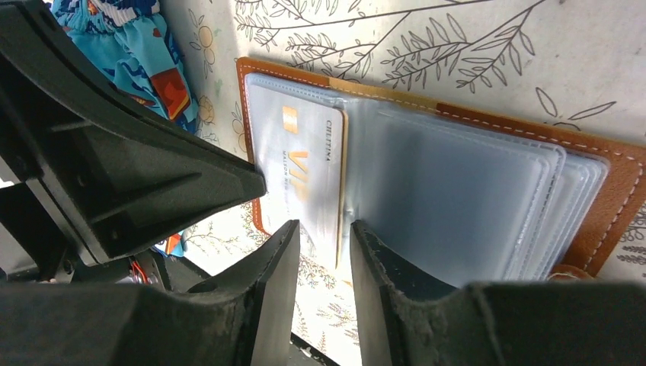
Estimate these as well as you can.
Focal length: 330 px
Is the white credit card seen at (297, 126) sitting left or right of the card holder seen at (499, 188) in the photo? left
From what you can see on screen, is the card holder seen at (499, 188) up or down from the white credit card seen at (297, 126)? down
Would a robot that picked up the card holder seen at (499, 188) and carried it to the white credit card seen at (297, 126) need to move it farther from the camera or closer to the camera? farther
